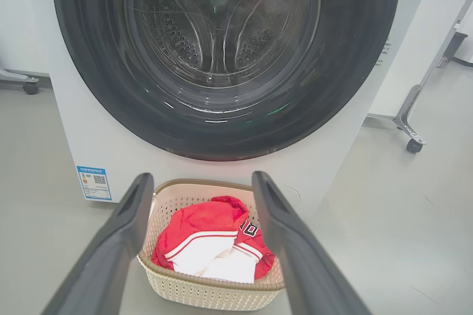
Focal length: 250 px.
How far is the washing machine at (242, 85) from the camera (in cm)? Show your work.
True size ~ 60.6 cm
Endpoints: (52, 85), (379, 85)
Size in the image = 379 - 52 = 327 px
Distance from the camera = focal length * true size / size in the image = 250 * 60.6 / 327 = 46.3 cm
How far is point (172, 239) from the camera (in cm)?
45.7
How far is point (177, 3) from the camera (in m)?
0.436
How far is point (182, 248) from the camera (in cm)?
46.1
